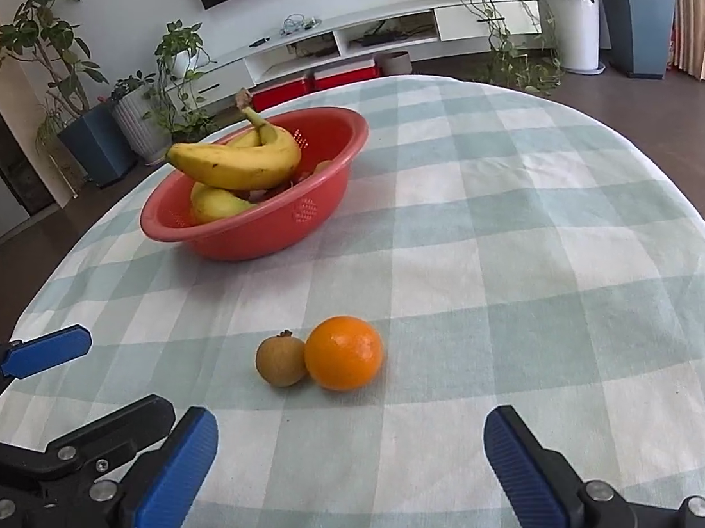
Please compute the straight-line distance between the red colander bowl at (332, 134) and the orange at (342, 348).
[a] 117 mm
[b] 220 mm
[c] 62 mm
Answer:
b
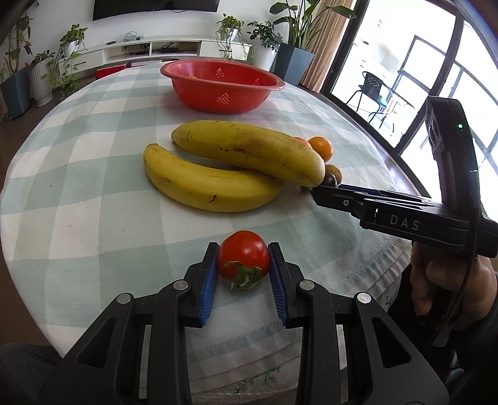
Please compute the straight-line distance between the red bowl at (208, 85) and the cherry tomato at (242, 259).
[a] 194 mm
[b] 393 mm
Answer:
a
